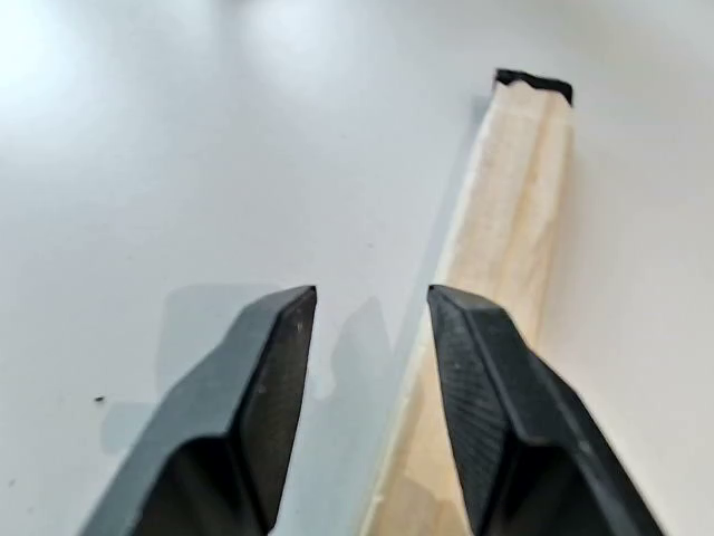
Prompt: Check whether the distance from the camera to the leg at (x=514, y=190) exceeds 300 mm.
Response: no

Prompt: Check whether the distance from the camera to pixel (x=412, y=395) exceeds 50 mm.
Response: yes

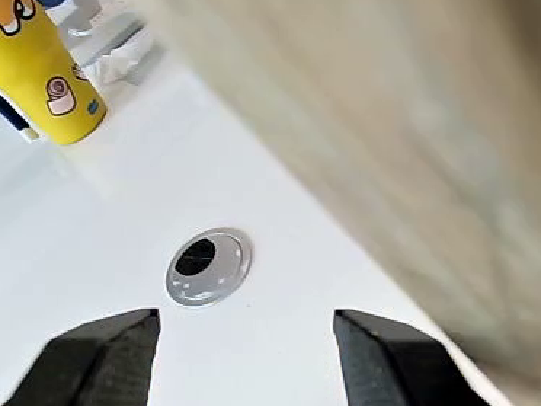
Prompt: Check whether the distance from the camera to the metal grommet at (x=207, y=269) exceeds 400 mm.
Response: no

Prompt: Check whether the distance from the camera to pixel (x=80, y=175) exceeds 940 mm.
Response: no

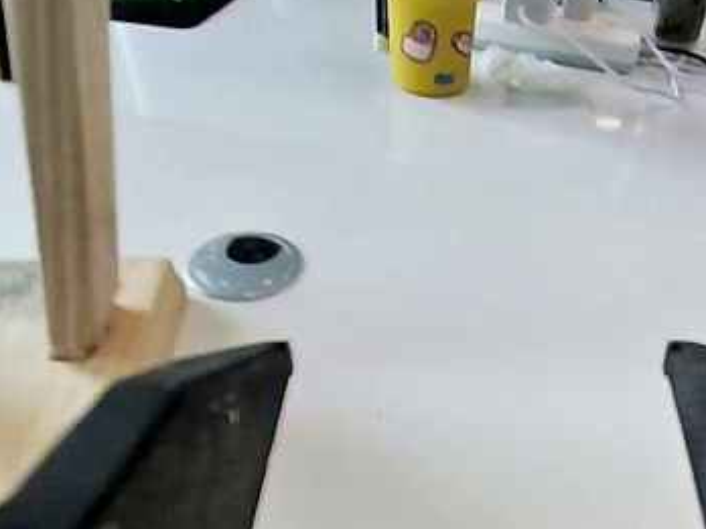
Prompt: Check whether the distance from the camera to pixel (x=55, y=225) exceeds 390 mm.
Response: no

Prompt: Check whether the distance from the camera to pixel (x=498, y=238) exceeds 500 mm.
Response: no

